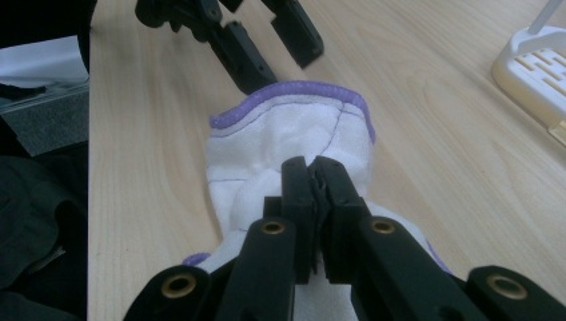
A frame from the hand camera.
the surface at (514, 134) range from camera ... 19.6 centimetres
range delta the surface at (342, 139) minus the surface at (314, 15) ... -16.1 centimetres
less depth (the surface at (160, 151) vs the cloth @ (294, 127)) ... the cloth @ (294, 127)
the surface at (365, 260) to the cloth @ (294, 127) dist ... 7.7 centimetres
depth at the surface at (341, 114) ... 13.0 centimetres
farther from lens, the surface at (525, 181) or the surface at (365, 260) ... the surface at (525, 181)
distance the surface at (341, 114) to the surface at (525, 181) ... 13.4 centimetres
